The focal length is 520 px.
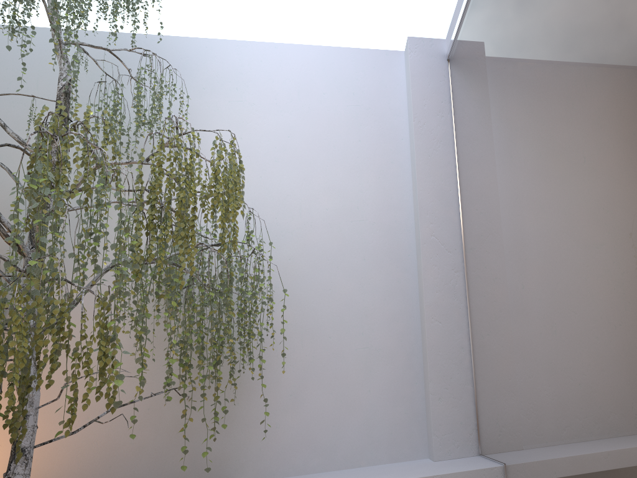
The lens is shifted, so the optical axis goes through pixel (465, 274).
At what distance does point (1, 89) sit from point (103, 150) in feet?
6.59

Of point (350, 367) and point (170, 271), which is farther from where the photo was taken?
point (350, 367)

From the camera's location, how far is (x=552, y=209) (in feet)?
6.98

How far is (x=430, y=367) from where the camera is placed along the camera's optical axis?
3322 millimetres

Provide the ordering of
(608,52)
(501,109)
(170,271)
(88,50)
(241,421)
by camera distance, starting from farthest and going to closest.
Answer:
(88,50) > (241,421) > (501,109) > (170,271) > (608,52)

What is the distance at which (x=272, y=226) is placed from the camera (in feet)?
11.4

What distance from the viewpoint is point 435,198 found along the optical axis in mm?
3585

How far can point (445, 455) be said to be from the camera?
127 inches

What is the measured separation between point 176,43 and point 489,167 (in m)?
2.44

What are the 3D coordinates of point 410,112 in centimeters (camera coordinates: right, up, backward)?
(-42, 117, -378)

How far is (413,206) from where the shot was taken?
372 cm

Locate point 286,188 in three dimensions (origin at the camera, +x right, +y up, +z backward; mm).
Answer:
(-1227, 584, -3548)

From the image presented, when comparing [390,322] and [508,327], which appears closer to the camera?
[508,327]

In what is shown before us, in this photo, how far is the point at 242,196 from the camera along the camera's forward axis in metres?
2.37

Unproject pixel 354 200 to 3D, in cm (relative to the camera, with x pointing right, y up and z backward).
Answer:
(-79, 52, -364)

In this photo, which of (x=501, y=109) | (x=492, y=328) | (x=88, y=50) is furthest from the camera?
(x=88, y=50)

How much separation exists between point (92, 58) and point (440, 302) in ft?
8.35

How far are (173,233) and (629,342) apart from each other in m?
2.05

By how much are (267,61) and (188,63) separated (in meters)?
0.51

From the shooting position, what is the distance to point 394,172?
3.76 m

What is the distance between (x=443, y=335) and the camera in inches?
133

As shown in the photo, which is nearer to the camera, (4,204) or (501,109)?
(501,109)

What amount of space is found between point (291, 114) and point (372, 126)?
562mm
